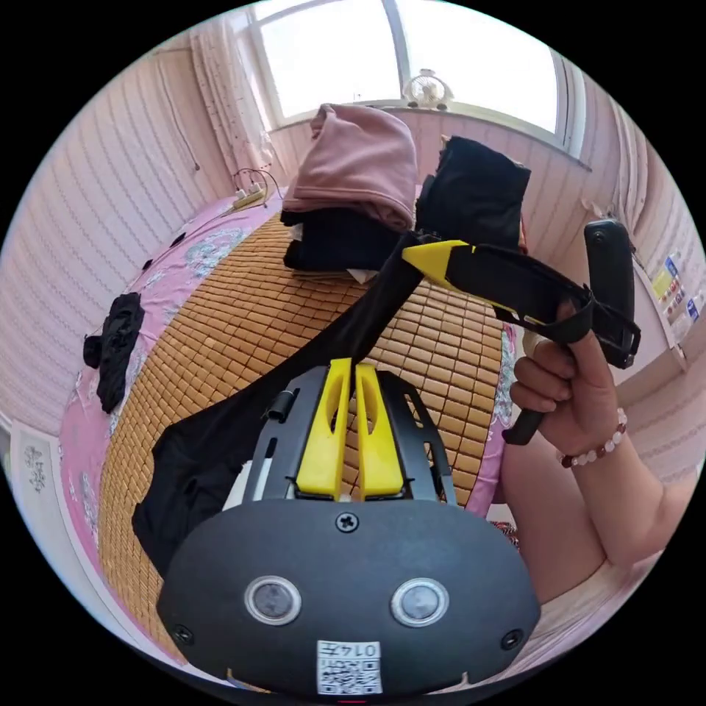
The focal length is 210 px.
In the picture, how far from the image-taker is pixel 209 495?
22.9 cm

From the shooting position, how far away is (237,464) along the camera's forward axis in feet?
0.83

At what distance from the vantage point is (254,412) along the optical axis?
29.6 cm

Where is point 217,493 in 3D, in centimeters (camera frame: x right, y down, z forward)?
(-20.9, 20.2, 23.1)

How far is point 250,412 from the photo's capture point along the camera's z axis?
0.30 m

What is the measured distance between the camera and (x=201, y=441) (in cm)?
27.2

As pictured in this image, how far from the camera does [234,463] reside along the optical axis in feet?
0.83

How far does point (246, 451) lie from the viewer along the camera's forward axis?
265mm

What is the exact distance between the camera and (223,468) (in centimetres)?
25.1

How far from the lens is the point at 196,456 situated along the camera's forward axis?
0.26m
